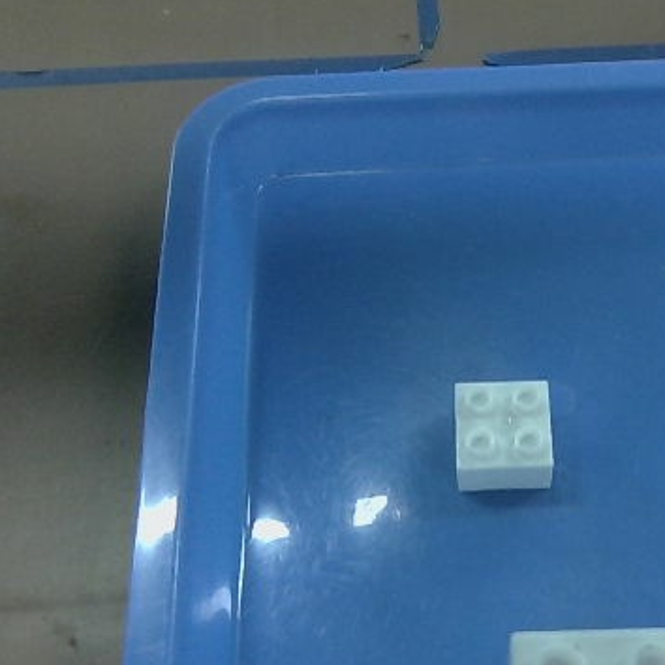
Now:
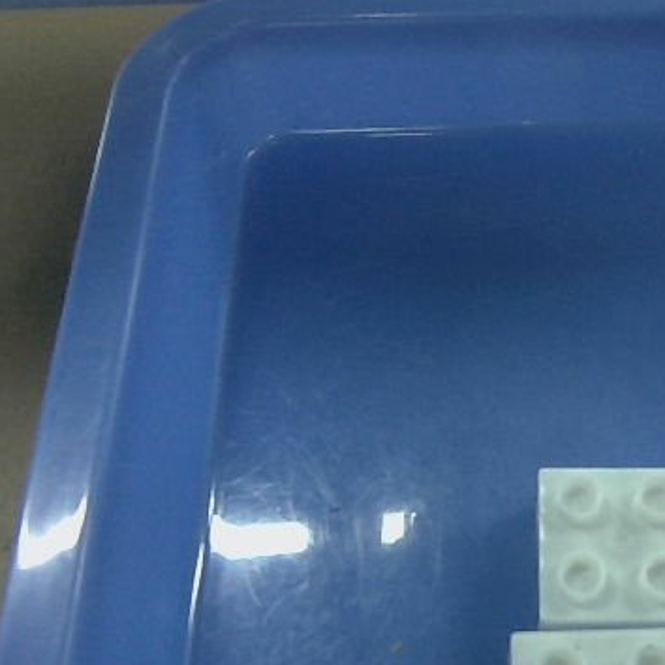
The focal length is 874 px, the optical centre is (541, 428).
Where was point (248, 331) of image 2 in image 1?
[268, 307]
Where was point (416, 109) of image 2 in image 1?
[373, 155]
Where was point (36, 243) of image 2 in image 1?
[120, 252]
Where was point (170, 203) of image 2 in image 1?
[215, 225]
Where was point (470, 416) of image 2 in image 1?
[415, 357]
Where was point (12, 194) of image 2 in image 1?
[99, 219]
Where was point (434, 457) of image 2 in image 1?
[393, 383]
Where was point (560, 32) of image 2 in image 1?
[468, 103]
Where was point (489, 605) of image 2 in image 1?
[429, 469]
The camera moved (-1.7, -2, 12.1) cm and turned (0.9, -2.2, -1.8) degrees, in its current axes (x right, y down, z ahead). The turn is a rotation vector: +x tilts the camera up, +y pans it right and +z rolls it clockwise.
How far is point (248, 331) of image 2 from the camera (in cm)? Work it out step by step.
Match in image 1: (268, 307)
Lens distortion: small
Corrected for the turn = (268, 307) rotated by (-0.9, 2.2, 1.8) degrees = (309, 314)
Shift in x = 309 - 248 = 61 px
Pixels from centre = 309 - 541 = -232 px
Depth = (focal length * move right - pixels from centre * move ahead) / shift = (874 * (-1.7) - (-232) * 12.1) / 61 = (-1485.8 - (-2807.2)) / 61 = 1321.4 / 61 = 21.7 cm
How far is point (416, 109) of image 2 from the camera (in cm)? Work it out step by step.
Match in image 1: (373, 155)
Lens distortion: small
Corrected for the turn = (373, 155) rotated by (-0.9, 2.2, 1.8) degrees = (417, 167)
Shift in y = 167 - 109 = 58 px
Pixels from centre = 167 - 428 = -261 px
Depth = (focal length * move down - pixels from centre * move ahead) / shift = (874 * (-2) - (-261) * 12.1) / 58 = (-1748 - (-3158.1)) / 58 = 1410.1 / 58 = 24.3 cm
